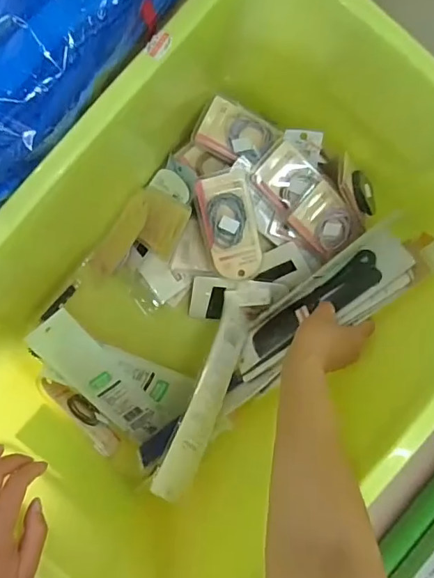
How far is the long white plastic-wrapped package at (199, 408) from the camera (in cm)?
58.1
